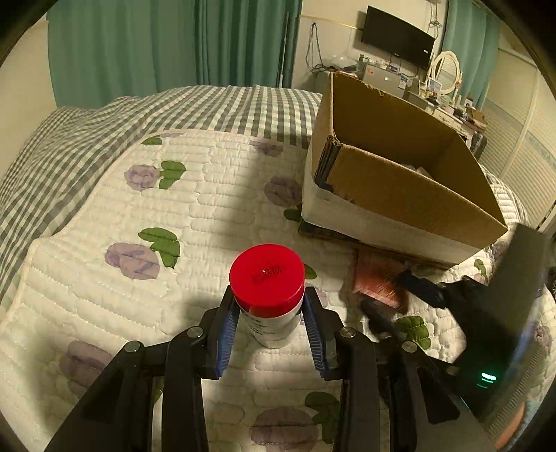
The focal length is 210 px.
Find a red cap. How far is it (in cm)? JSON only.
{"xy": [267, 275], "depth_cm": 9.6}
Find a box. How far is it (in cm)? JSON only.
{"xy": [360, 192], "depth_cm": 13.8}
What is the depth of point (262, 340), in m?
0.124
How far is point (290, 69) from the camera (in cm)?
153.2
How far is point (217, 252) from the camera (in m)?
0.179
